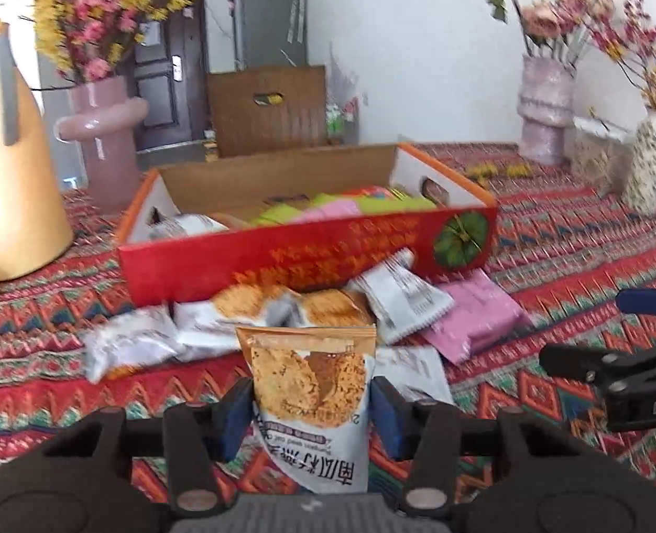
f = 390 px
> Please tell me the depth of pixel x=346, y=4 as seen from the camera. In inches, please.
76.3 in
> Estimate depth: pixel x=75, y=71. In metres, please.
0.410 m
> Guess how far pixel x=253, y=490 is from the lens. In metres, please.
0.172 m
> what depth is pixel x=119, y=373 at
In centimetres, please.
24.2 cm
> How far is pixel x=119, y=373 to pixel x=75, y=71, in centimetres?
43.7 cm
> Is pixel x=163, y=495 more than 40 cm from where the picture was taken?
No
